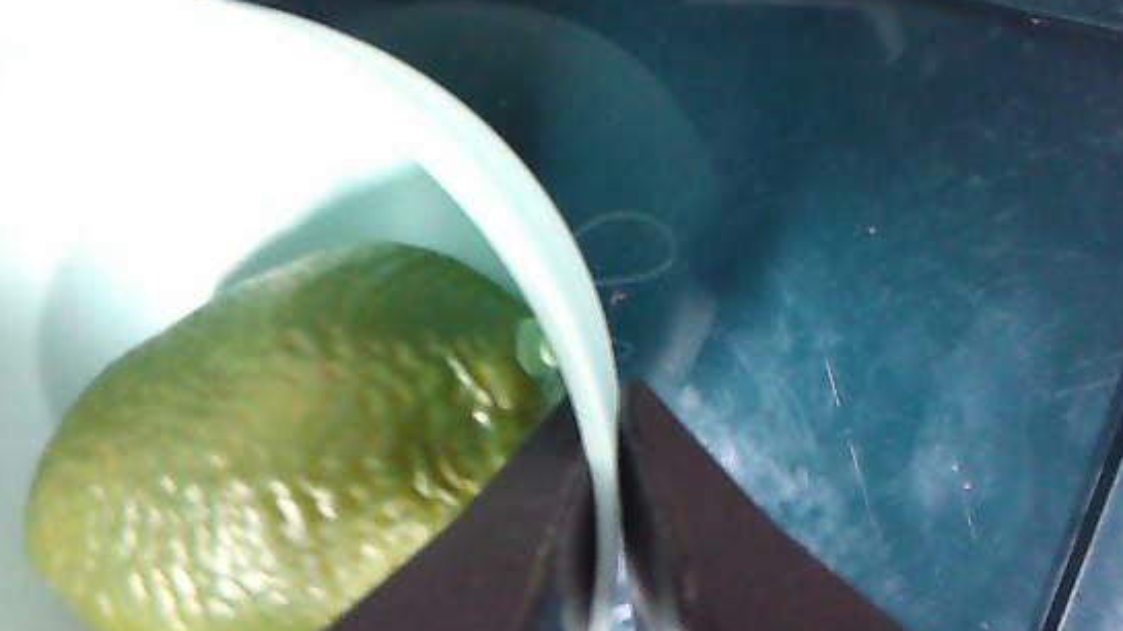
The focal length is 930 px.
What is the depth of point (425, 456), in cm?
11.8
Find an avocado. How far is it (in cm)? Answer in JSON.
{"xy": [291, 462], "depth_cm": 11.4}
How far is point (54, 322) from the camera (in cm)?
14.0
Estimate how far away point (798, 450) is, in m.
0.165
